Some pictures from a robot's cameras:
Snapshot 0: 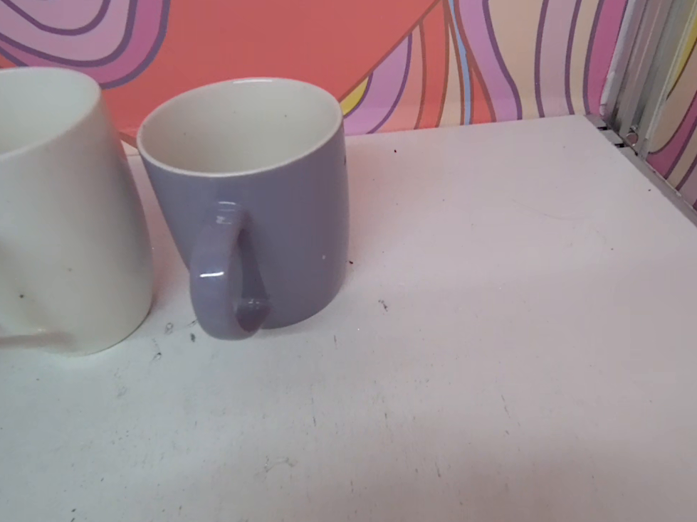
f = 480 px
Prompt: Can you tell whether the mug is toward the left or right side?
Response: Left

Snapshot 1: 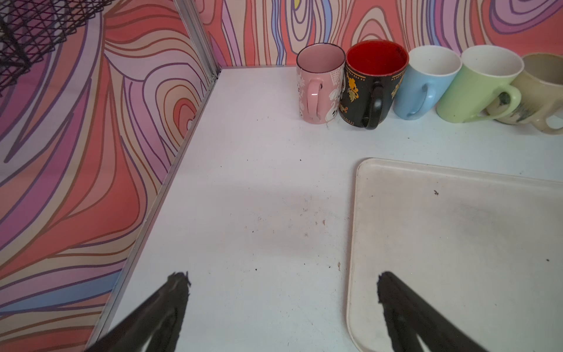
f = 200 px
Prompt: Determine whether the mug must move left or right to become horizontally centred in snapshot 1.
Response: Left

